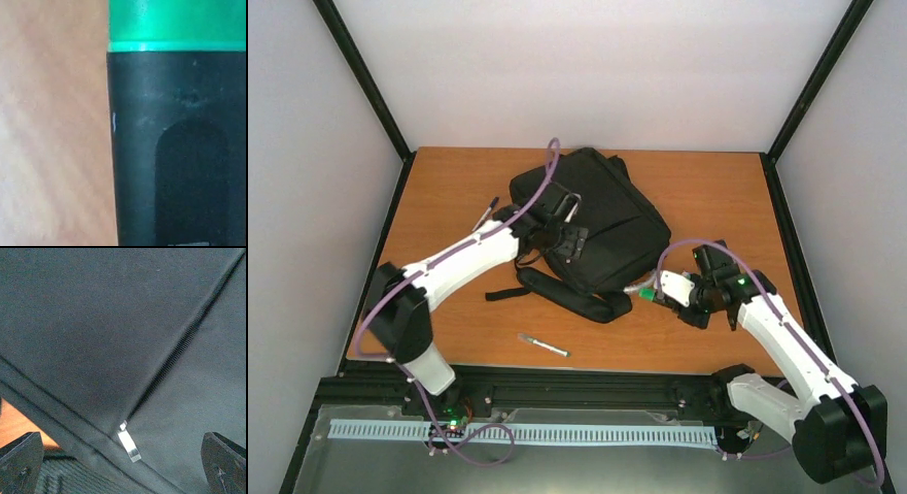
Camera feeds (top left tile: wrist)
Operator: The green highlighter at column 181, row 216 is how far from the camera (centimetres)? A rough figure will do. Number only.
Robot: 7
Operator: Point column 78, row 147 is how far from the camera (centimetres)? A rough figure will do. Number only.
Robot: 18
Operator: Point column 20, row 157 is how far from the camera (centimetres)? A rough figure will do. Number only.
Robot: 18
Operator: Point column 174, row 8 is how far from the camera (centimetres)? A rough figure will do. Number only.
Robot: 7
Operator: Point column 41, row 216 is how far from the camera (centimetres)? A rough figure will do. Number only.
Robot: 18
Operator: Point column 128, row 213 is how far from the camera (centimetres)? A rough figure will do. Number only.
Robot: 8
